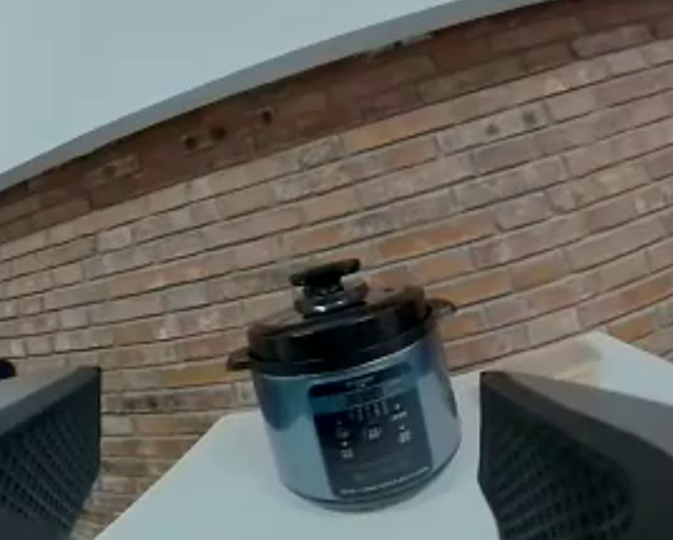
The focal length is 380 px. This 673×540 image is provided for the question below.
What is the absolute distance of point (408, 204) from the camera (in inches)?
29.62

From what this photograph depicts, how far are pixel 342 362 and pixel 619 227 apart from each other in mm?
668

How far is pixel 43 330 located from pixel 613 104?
151.8 cm

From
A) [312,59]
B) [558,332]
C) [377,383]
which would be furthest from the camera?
[558,332]

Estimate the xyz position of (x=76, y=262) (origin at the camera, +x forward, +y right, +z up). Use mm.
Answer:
(864, -676, -3)

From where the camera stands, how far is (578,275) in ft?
2.363

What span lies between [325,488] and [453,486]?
15.0 centimetres

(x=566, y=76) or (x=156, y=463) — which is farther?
(x=156, y=463)

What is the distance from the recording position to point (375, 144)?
752mm

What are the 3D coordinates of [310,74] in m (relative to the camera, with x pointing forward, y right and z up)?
(0.755, -0.050, 0.426)

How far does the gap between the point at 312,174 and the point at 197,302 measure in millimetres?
385

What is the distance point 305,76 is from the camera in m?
0.757

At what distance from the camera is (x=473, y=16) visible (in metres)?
0.648

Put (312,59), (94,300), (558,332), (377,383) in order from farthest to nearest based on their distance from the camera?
(94,300) > (558,332) > (312,59) > (377,383)

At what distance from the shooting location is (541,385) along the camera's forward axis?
83 millimetres

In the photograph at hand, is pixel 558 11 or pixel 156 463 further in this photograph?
pixel 156 463

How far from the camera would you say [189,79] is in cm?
64.5

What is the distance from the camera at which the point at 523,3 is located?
2.084 feet

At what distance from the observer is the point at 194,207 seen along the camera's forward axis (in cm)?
80.9

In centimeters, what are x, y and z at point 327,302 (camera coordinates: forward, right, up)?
(47.2, -1.0, -4.0)

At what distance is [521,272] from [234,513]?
636 millimetres

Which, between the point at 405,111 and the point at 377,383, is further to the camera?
the point at 405,111

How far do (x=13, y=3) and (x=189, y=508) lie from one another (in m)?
1.341
